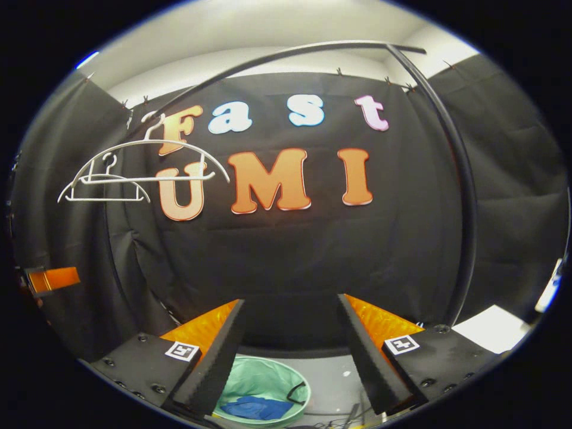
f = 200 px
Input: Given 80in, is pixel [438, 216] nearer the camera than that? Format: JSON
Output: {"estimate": true}
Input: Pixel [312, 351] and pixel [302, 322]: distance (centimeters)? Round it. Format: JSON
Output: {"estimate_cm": 34}
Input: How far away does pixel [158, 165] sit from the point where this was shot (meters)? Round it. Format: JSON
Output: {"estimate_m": 0.82}
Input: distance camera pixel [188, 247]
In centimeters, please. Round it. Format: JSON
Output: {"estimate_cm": 87}
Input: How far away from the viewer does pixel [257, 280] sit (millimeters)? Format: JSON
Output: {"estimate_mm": 897}
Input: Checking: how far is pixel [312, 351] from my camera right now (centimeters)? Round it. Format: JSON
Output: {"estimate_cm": 95}
